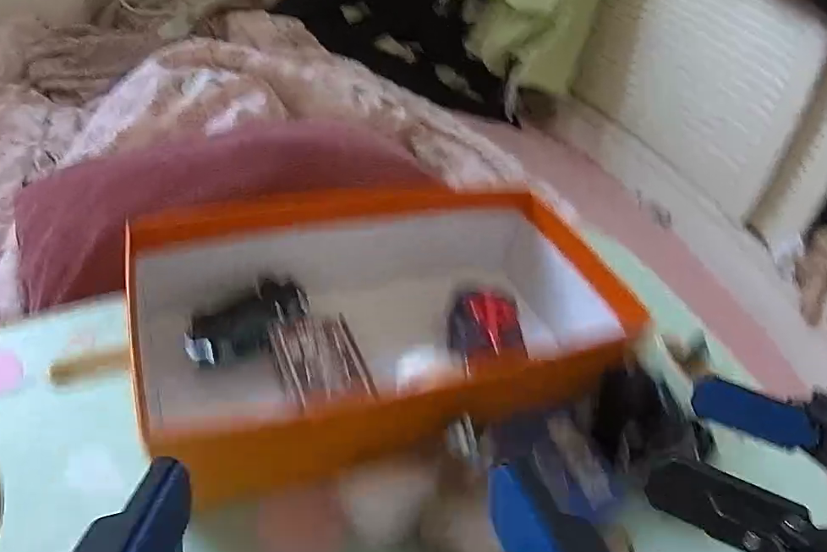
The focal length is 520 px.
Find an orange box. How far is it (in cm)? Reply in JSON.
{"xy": [383, 260], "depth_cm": 31.3}
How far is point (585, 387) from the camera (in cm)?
24.8
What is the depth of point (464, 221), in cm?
31.2
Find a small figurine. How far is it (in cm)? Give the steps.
Pixel: (228, 333)
Opposite edges: (188, 354), (303, 292)
Size in the image = sqrt((303 - 188)^2 + (354 - 292)^2) = 131 px
True size ≈ 6.8 cm
Distance = focal length * true size / size in the image = 520 * 6.8 / 131 = 27.0 cm
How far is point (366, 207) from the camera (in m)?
0.284
